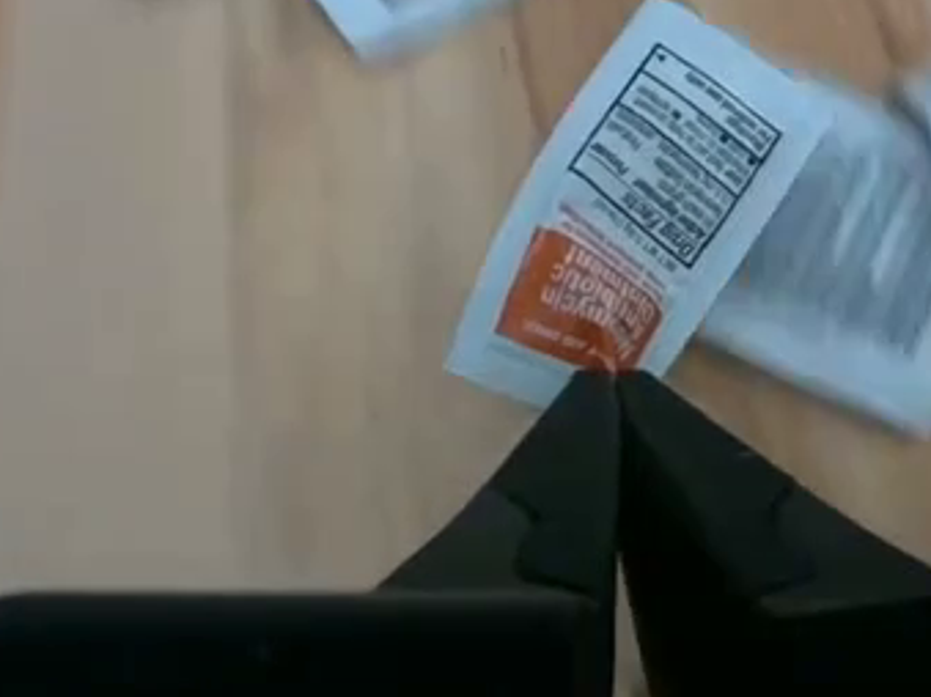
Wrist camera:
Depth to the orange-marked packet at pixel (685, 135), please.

Maybe 12.0 cm.

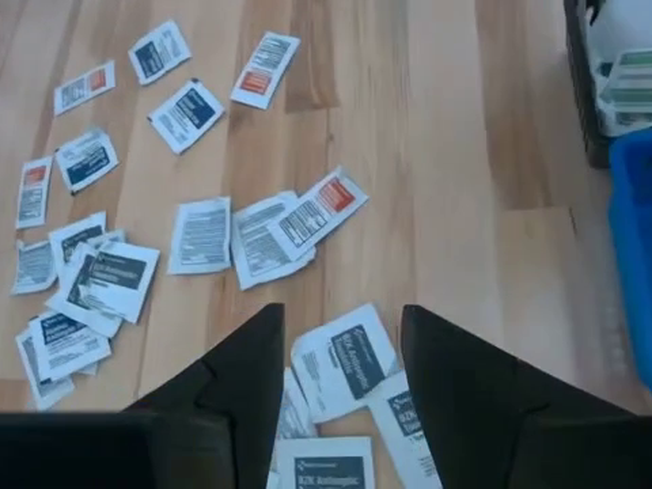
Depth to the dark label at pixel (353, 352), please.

Maybe 24.6 cm.

